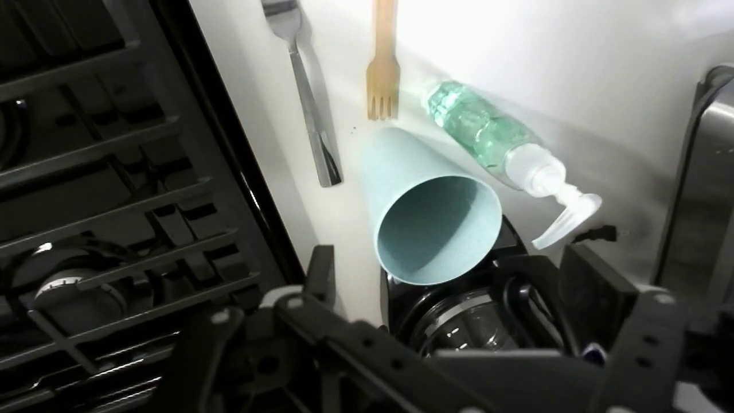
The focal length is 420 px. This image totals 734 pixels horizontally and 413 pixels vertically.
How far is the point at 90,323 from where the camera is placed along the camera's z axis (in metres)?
0.401

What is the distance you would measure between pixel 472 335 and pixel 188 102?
0.305 meters

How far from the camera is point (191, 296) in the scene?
0.376 m

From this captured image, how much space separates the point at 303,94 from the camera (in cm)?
33.3

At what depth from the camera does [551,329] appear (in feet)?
1.157

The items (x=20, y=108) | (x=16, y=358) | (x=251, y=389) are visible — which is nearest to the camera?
(x=251, y=389)

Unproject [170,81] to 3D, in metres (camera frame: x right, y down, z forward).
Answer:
(-0.133, -0.085, 0.281)

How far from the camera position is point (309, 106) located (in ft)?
1.114

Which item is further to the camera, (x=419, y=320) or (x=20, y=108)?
(x=419, y=320)

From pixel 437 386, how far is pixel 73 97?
1.126 ft

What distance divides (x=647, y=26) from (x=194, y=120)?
391 mm

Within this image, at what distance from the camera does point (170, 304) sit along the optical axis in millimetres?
375

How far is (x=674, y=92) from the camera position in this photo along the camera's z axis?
0.417 metres

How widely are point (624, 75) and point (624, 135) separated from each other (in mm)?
66

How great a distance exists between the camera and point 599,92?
0.397 metres

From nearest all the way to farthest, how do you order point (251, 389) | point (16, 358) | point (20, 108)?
point (251, 389) < point (20, 108) < point (16, 358)

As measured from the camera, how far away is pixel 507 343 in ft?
1.216

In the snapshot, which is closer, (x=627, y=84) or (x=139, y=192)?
(x=139, y=192)

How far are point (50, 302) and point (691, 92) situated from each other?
0.649 m

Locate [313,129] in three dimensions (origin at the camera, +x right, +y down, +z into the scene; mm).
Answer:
(-47, -66, 352)

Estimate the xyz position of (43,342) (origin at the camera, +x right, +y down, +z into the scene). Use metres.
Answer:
(-0.292, 0.120, 0.378)

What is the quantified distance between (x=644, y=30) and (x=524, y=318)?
0.278 metres
